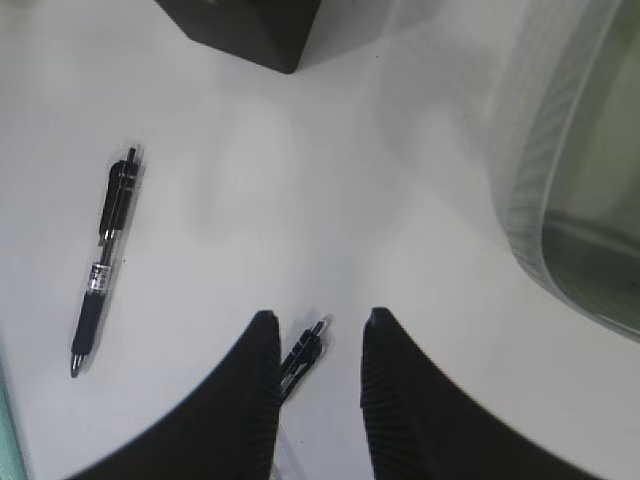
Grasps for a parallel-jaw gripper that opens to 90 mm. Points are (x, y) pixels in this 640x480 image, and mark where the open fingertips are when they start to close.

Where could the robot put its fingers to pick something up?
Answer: [[276, 339], [329, 372]]

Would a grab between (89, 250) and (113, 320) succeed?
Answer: No

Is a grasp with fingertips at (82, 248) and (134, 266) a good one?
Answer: Yes

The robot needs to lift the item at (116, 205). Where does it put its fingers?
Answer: [[81, 257], [131, 270]]

